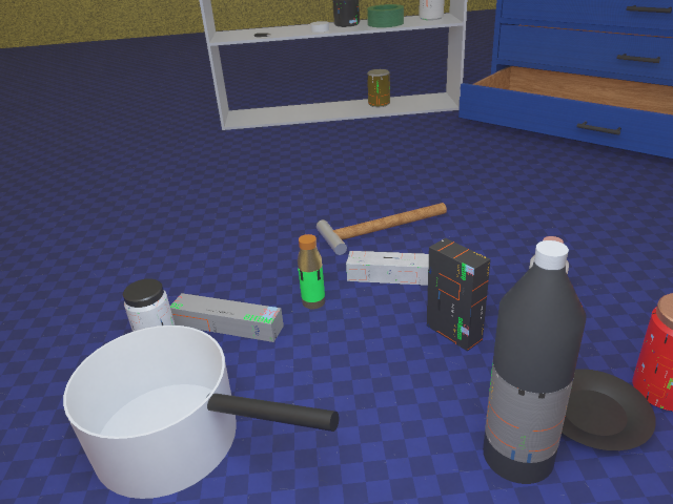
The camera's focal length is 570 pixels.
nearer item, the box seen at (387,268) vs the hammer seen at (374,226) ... The box
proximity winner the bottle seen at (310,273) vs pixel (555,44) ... The bottle seen at (310,273)
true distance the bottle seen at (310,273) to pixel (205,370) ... 24.3cm
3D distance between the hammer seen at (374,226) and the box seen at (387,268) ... 18.6cm
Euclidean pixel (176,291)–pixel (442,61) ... 174.9cm
